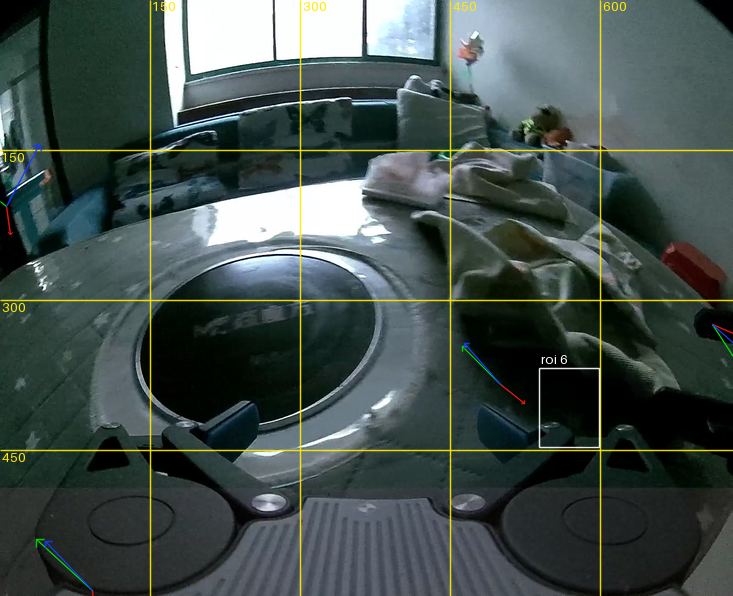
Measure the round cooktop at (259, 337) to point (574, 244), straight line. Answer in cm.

35.6 centimeters.

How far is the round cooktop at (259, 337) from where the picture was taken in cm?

27.9 centimeters.

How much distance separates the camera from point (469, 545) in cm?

4.6 centimeters.

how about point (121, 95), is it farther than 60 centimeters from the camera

Yes.

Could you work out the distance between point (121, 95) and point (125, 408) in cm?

198.7 centimeters.

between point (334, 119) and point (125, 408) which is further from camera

Point (334, 119).

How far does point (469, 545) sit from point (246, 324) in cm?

27.6 centimeters.

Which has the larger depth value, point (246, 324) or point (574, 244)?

Point (574, 244).

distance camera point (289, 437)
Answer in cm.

20.7 centimeters.

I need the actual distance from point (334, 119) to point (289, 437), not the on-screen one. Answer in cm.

178.0 centimeters.

